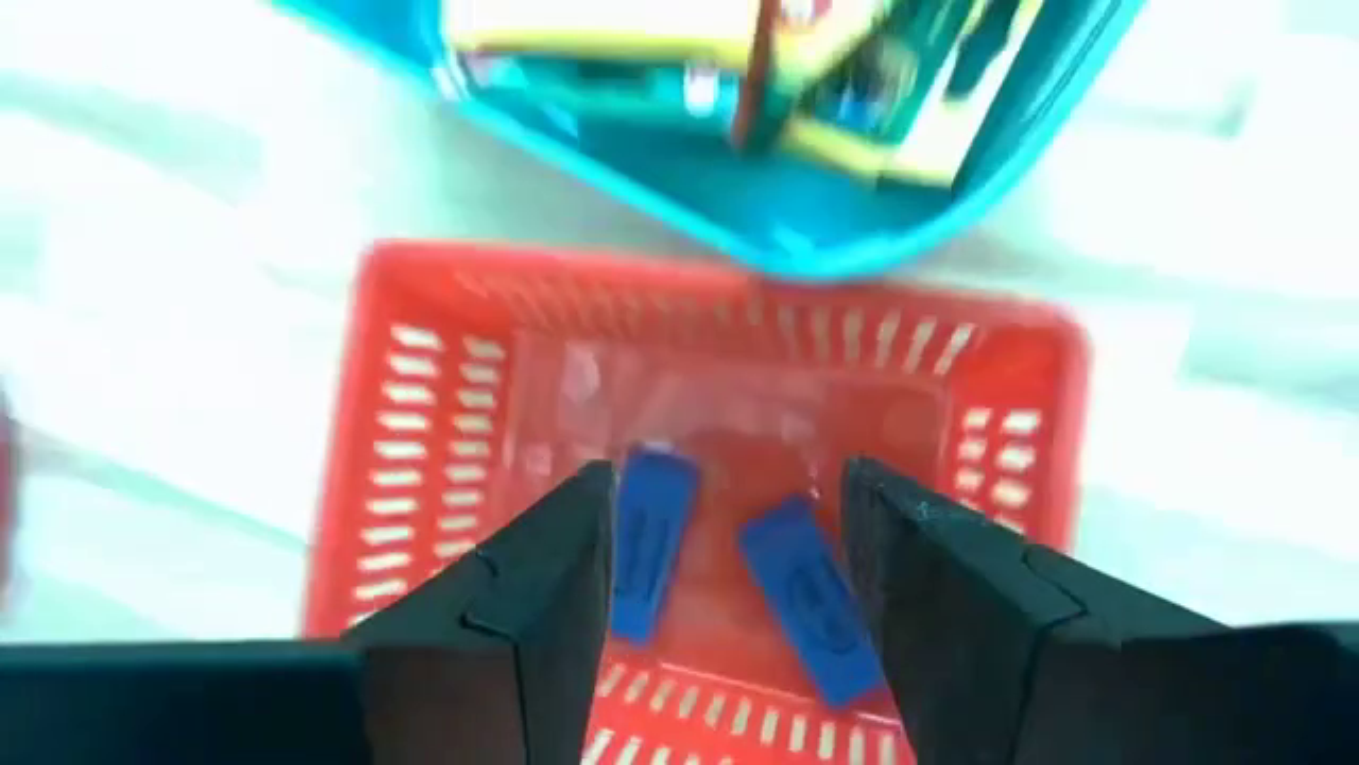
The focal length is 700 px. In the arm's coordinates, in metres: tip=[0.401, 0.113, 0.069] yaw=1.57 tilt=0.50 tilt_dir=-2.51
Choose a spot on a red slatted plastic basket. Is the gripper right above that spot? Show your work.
Red slatted plastic basket: pixel (425, 426)
Spot straight below the gripper: (809, 460)
Error right in the picture ≈ -0.095 m
Error up in the picture ≈ 0.010 m
Picture right, in the arm's axes = (cos(yaw), sin(yaw)) = (cos(1.57), sin(1.57)) = (0.001, 1.000)
Picture up, in the arm's axes = (-sin(yaw), cos(yaw)) = (-1.000, 0.001)
Move = error right × picture right + error up × picture up = -0.095 × (0.001, 1.000) + 0.010 × (-1.000, 0.001) = (-0.010, -0.095) m
New position = tip + move = (0.401, 0.113) + (-0.010, -0.095) = (0.391, 0.018) m
Length of the move = √((-0.010)² + (-0.095)²) = 0.096 m
Lined up (within 0.02 m)? 0.096 ≥ 0.02, so no
